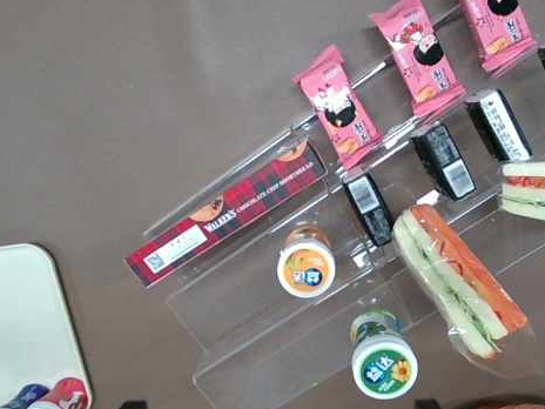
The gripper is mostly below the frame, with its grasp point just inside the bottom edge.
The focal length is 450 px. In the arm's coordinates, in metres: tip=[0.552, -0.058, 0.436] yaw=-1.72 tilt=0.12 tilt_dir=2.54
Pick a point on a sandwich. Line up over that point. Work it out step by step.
Sandwich: pixel (479, 313)
Spot straight below the gripper: (324, 212)
Offset right in the picture ≈ 0.132 m
Offset up in the picture ≈ -0.051 m
Picture right, in the arm's axes = (cos(yaw), sin(yaw)) = (cos(-1.72), sin(-1.72)) = (-0.149, -0.989)
Picture up, in the arm's axes = (-sin(yaw), cos(yaw)) = (0.989, -0.149)
Move = offset right · picture right + offset up · picture up = 0.132 · (-0.149, -0.989) + (-0.051) · (0.989, -0.149) = (-0.070, -0.123) m
New position = tip + move = (0.552, -0.058) + (-0.070, -0.123) = (0.482, -0.181) m
Length of the move = √((-0.070)² + (-0.123)²) = 0.142 m
Already lined up (within 0.02 m)? 0.142 ≥ 0.02, so no
